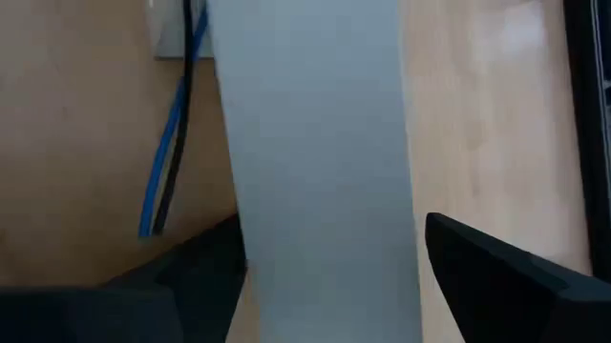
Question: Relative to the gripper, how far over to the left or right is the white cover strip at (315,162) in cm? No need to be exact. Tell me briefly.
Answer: Around 1 cm to the left.

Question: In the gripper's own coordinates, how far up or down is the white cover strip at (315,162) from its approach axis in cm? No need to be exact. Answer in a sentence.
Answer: I'd say 3 cm up.

